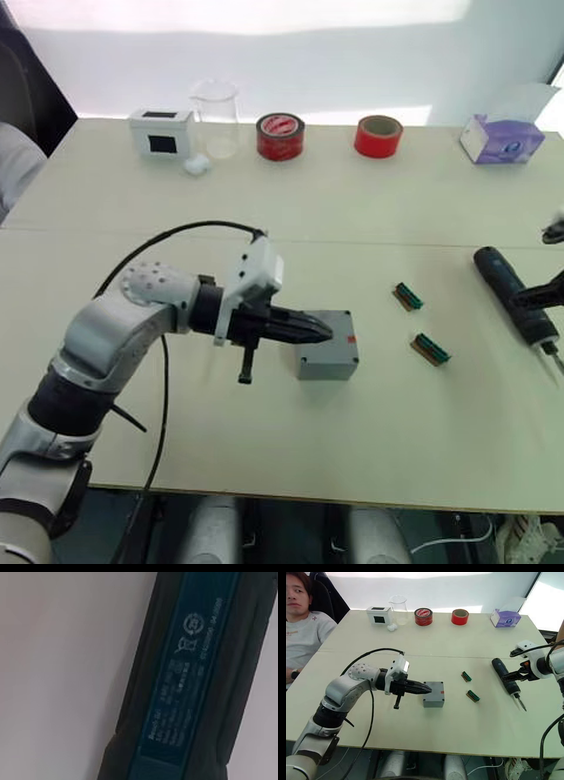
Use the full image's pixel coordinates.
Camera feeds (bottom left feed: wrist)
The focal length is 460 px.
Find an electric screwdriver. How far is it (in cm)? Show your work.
Location: (198, 681)
Opposite edges: (128, 682), (243, 712)
Size in pixels = sqrt((243 - 128)^2 + (712 - 682)^2) = 119 px
Physical size ≈ 3.4 cm
Depth = focal length * physical size / size in pixels = 460 * 3.4 / 119 = 13.1 cm
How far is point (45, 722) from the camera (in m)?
0.155
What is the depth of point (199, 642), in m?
0.125
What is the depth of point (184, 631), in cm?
12.6
